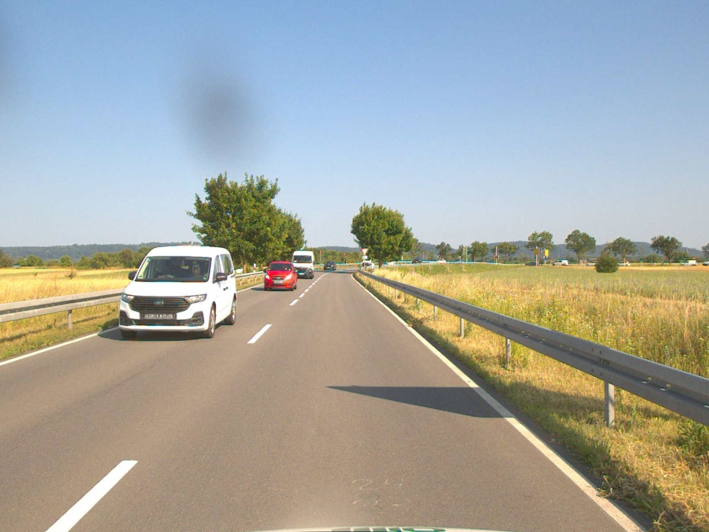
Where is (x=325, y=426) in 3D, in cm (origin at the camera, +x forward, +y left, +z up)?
(673, 28, -144)

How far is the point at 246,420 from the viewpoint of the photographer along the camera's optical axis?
6987 mm

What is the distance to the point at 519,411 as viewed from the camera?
757 centimetres

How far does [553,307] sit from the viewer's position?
1564 cm

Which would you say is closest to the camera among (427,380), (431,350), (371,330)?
(427,380)

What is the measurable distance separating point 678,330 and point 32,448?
9.24 metres

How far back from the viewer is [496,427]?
22.2 ft

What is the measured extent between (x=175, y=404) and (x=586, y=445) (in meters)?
4.28

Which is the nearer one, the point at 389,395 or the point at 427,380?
the point at 389,395

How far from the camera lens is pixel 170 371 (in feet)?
32.9

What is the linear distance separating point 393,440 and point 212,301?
9.10 metres

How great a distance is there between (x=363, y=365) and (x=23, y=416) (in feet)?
16.4

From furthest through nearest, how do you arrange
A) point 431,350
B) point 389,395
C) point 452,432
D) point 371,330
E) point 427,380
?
point 371,330, point 431,350, point 427,380, point 389,395, point 452,432

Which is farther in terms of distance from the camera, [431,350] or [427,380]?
[431,350]

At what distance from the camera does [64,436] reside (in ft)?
20.8

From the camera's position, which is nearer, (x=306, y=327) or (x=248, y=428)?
(x=248, y=428)

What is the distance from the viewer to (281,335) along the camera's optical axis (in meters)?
14.9

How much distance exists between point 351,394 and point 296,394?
644 mm

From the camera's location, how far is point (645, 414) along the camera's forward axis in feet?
22.5

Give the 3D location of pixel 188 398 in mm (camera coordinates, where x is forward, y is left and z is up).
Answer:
(8145, 1890, -1436)

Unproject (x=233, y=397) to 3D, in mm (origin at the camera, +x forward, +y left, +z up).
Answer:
(8092, 1368, -1420)

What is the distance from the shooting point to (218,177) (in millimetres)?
67007

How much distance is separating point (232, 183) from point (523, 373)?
201 ft
